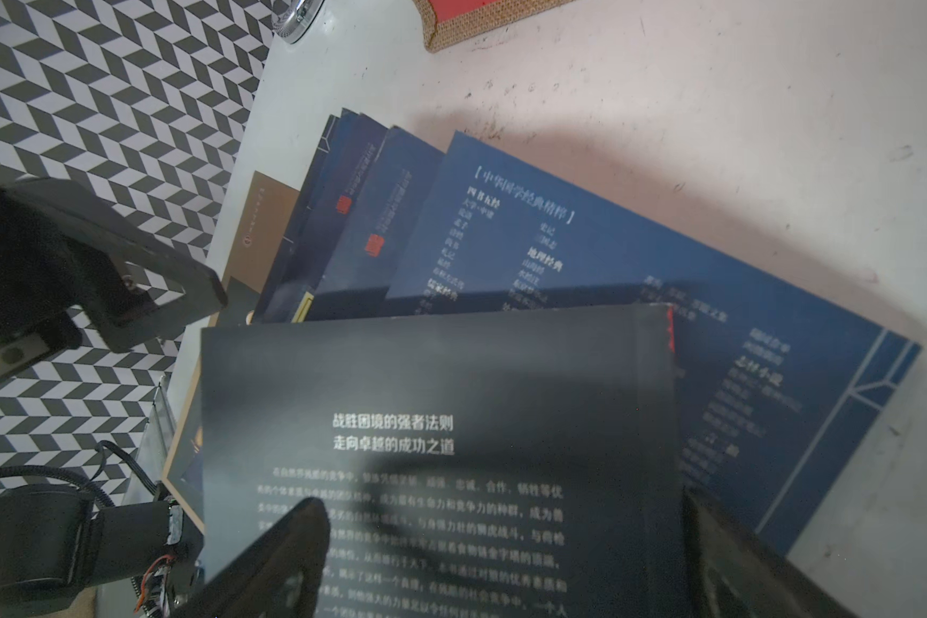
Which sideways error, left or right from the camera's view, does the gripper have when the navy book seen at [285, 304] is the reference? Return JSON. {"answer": "right"}
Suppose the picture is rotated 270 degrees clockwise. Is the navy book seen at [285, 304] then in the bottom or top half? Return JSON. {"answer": "bottom"}
